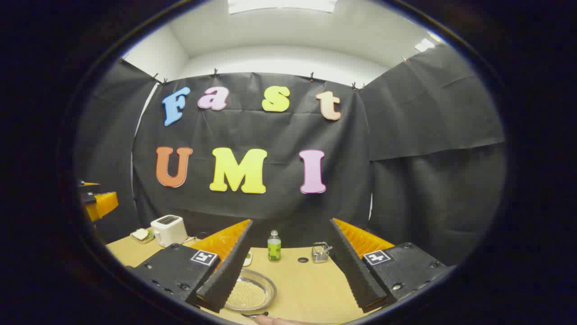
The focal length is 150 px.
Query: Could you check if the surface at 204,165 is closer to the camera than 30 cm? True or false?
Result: false
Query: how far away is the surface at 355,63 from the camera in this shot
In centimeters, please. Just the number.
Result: 124.3
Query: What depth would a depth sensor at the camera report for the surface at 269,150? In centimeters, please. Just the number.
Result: 93.4
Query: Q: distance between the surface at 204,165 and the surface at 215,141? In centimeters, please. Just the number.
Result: 19.6
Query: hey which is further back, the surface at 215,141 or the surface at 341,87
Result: surface at 341,87
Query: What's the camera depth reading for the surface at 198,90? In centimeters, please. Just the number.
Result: 79.9
